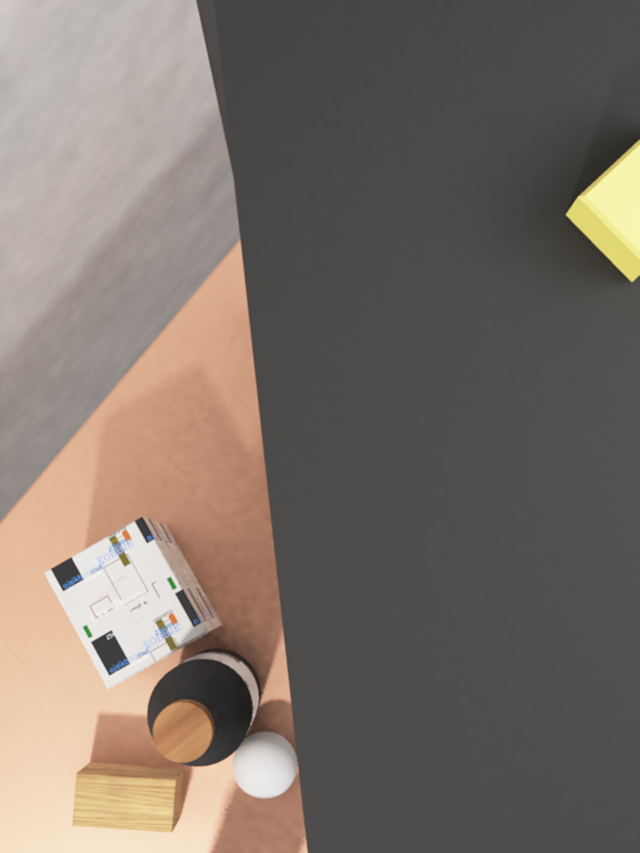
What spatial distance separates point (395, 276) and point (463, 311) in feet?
0.068

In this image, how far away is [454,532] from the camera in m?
0.349

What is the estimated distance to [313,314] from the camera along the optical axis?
1.165ft

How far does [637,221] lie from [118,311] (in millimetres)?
1271

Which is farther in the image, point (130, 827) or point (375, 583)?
point (130, 827)

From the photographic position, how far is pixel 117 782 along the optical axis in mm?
840

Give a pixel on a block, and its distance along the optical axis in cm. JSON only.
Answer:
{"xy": [127, 797], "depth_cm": 83.9}

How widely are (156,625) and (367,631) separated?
45.0 cm

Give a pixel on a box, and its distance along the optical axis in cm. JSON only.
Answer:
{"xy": [132, 600], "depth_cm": 77.9}

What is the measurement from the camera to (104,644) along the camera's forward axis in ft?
2.546

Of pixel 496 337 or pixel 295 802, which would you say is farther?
pixel 295 802

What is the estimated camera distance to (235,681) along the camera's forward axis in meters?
0.755

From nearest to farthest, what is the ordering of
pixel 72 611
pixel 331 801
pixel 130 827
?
pixel 331 801 < pixel 72 611 < pixel 130 827

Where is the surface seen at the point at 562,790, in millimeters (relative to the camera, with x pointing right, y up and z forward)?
(63, -94, 341)

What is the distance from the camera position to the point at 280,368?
353 millimetres

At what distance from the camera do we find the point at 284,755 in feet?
2.807

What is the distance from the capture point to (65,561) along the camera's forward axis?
782mm

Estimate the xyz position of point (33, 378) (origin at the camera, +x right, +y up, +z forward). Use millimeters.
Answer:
(-317, 53, 1458)

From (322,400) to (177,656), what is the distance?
22.76 inches
